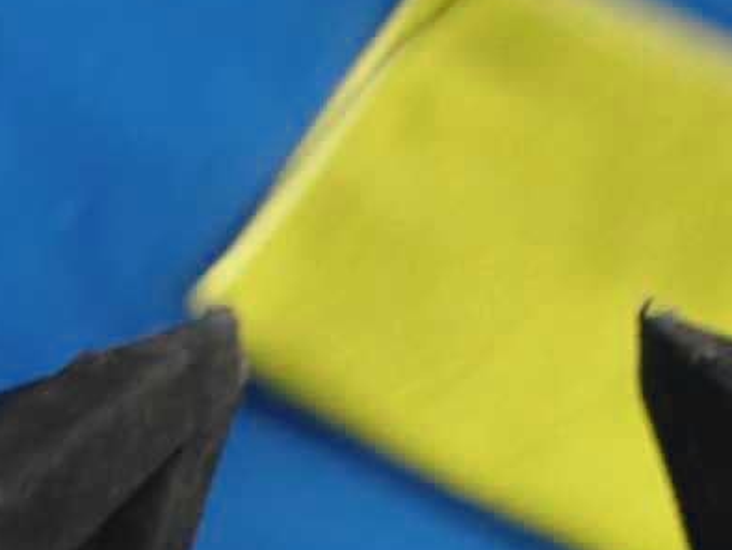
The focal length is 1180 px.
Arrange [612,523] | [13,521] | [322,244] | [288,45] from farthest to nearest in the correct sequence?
[288,45] → [322,244] → [612,523] → [13,521]

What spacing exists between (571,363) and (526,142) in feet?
0.218

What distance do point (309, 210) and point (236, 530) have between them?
0.274 feet

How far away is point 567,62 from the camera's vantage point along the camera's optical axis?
1.075ft

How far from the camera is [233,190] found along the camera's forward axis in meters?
0.297

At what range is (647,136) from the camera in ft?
1.032

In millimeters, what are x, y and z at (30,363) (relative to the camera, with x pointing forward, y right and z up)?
(267, -75, -20)

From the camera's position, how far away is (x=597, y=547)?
0.835ft

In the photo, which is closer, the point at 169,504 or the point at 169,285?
the point at 169,504

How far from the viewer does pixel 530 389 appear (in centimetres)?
27.2

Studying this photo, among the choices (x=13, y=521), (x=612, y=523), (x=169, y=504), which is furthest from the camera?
(x=612, y=523)

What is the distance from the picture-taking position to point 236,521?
0.829 feet

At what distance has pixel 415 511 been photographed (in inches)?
10.10

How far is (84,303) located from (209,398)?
115mm

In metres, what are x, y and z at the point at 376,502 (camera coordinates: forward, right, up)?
(0.257, 0.002, -0.050)

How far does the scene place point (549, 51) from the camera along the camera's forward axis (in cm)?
33.0

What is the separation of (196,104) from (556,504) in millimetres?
138

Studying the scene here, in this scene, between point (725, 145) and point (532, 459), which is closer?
point (532, 459)

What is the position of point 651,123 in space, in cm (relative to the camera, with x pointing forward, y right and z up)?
(31.7, 7.7, 4.1)

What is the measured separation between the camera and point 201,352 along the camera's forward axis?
0.159 metres

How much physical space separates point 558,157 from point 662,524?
0.102m
